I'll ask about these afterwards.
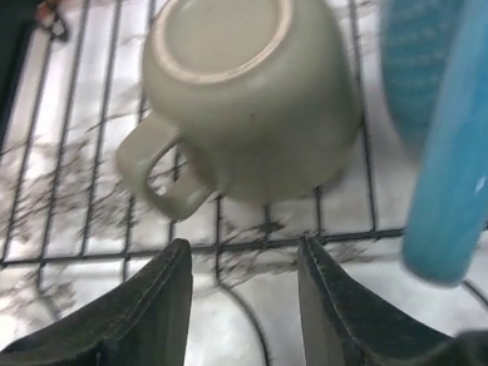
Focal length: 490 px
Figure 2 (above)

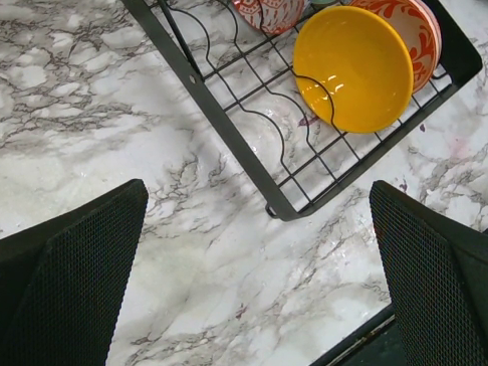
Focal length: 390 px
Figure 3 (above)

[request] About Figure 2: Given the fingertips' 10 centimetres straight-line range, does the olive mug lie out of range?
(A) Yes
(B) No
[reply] (B) No
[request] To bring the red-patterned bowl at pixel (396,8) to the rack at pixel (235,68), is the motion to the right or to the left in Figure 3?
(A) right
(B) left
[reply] (B) left
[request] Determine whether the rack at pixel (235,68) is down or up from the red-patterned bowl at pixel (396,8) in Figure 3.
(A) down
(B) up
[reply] (A) down
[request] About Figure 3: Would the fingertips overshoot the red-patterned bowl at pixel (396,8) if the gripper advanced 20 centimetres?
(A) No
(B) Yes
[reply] (A) No
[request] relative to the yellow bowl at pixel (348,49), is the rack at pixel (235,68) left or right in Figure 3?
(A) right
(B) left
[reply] (B) left
